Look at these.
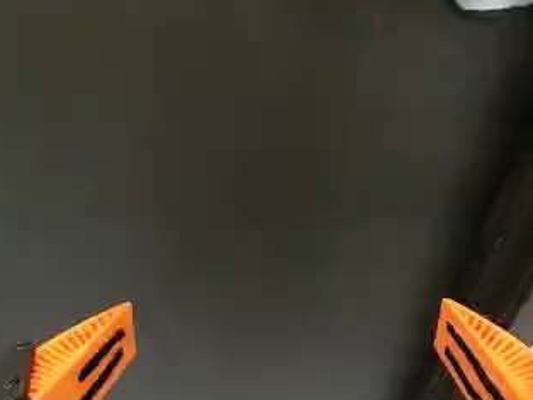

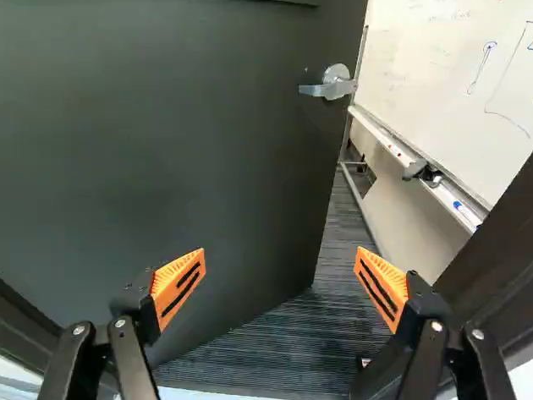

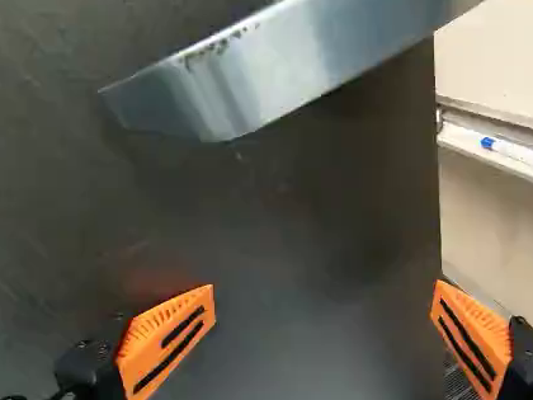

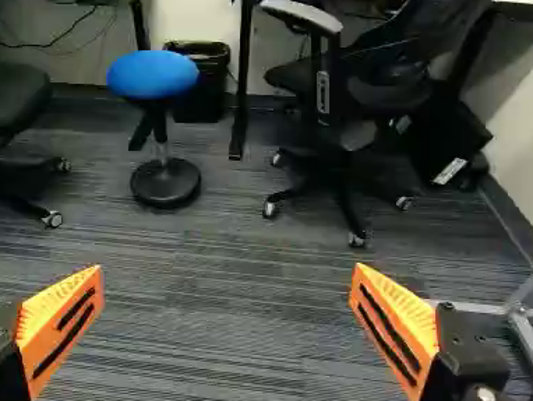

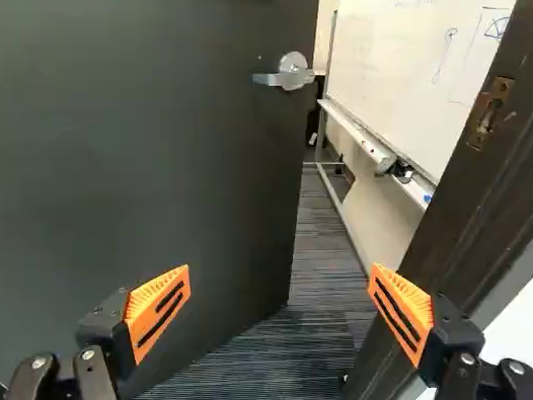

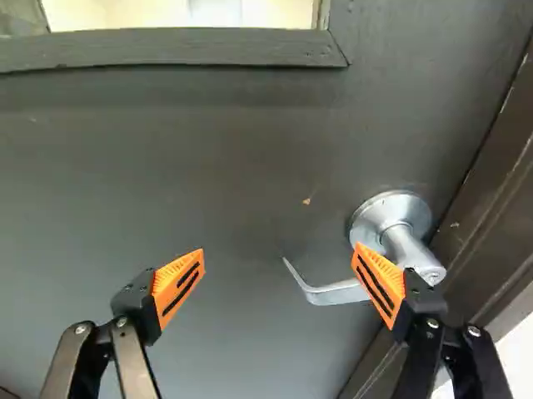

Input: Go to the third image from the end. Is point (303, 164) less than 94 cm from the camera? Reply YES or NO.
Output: NO
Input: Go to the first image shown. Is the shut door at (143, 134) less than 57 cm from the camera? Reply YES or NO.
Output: YES
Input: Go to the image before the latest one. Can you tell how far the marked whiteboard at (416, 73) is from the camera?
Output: approx. 86.5 cm
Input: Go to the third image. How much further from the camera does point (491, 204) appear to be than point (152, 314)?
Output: approx. 61.2 cm
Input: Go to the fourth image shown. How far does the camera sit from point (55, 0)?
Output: approx. 170.0 cm
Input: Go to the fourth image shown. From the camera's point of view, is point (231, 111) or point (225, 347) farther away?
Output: point (231, 111)
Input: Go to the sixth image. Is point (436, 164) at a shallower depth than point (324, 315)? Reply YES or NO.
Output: YES
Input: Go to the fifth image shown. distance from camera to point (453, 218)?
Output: approx. 28.7 cm
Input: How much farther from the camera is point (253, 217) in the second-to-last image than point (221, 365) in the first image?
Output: 18.7 cm
